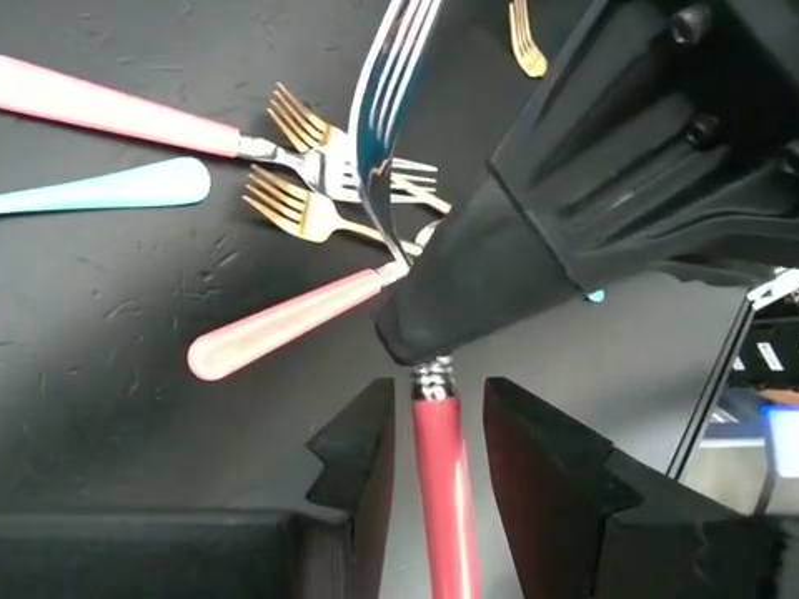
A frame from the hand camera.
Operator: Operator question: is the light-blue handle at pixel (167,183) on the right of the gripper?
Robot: no
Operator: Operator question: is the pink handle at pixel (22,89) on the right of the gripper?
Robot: no
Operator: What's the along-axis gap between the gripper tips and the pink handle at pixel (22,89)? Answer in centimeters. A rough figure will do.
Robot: 12
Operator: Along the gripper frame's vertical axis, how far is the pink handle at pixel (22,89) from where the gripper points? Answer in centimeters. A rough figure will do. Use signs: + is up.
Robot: 6
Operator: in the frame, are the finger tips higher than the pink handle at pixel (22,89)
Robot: no
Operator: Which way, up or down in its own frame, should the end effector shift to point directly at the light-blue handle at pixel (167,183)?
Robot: up
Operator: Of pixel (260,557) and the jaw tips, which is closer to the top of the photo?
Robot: the jaw tips
